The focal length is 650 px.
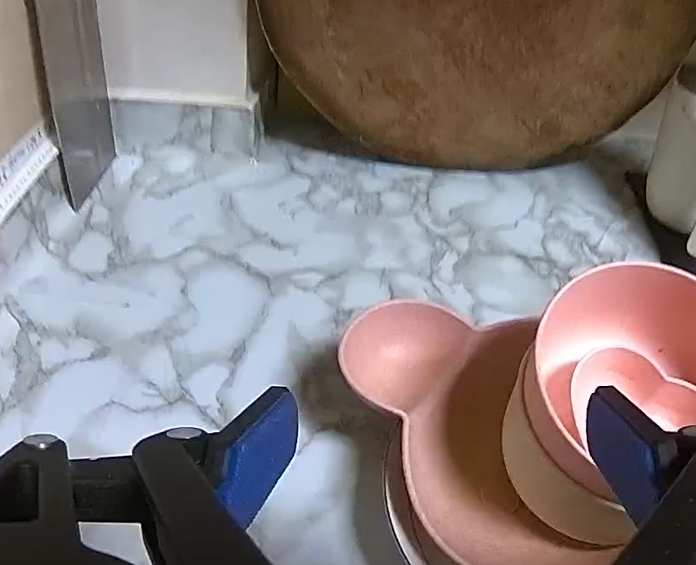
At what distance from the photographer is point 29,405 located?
347 millimetres

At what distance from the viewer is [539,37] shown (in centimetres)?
48.4

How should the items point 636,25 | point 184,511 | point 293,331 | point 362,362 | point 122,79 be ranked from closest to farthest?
point 184,511 < point 362,362 < point 293,331 < point 636,25 < point 122,79

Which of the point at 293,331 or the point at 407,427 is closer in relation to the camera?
the point at 407,427

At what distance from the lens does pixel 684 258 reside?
48.7cm

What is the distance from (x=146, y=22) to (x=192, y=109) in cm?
8.6

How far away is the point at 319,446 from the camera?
0.345 meters

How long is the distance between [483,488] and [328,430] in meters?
0.096

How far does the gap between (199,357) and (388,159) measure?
0.916 ft

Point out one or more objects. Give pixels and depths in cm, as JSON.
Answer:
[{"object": "white plate", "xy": [394, 520], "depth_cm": 27.5}]

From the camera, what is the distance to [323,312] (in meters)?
0.428

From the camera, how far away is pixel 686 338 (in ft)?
0.909

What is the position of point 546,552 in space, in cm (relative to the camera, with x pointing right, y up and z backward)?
(8.7, -12.6, -27.4)

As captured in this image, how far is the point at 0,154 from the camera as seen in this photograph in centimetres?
40.1

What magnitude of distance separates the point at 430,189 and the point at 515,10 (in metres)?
0.166

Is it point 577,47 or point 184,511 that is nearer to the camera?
point 184,511

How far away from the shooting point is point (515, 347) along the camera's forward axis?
1.097 ft

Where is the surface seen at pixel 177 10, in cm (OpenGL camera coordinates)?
(-14.4, 21.6, -48.7)
